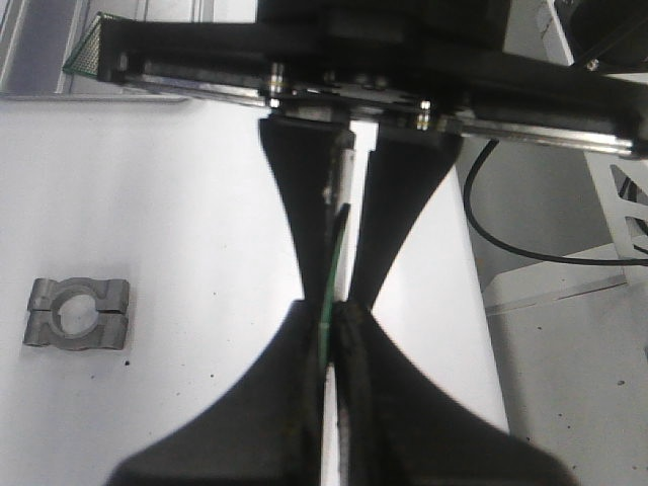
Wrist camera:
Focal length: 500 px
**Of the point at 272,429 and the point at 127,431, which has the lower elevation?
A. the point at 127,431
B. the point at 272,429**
A

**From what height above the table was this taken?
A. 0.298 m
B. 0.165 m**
A

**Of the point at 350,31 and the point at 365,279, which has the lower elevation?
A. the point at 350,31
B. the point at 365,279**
B

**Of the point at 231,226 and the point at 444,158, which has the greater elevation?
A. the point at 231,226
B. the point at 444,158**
B

